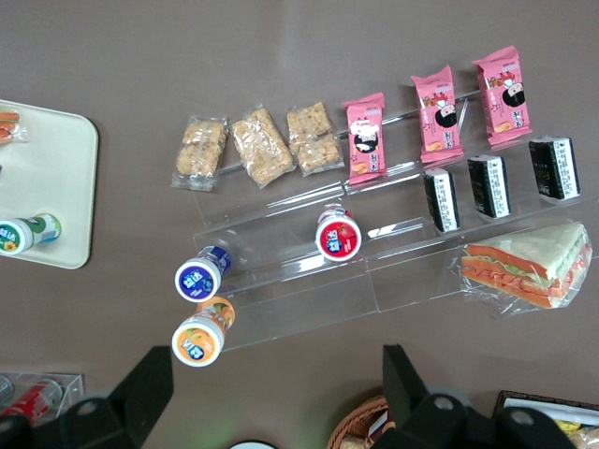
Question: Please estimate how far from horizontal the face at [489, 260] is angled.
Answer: 67 deg

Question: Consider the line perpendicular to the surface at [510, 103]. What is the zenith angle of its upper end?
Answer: 1 deg

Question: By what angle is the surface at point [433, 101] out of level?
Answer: 8 deg

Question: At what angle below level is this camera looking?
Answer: 78 deg

